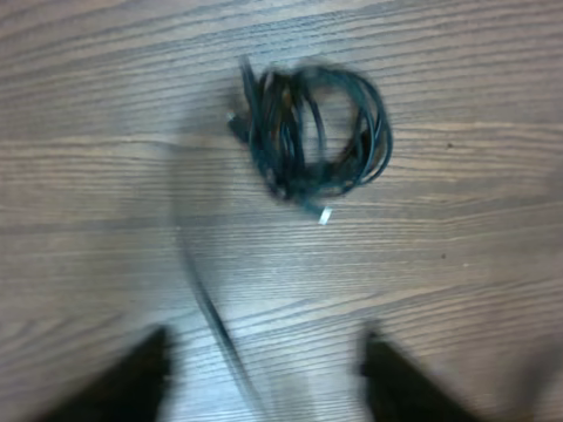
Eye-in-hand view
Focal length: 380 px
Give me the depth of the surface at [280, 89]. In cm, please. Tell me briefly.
32.5 centimetres from the camera.
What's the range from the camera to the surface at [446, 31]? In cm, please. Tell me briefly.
33.5 centimetres, roughly.
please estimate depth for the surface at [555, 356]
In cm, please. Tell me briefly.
About 43.1 centimetres.
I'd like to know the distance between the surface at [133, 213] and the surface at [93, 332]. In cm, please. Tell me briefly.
Close to 12.3 centimetres.
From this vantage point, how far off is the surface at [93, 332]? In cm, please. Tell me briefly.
35.5 centimetres from the camera.
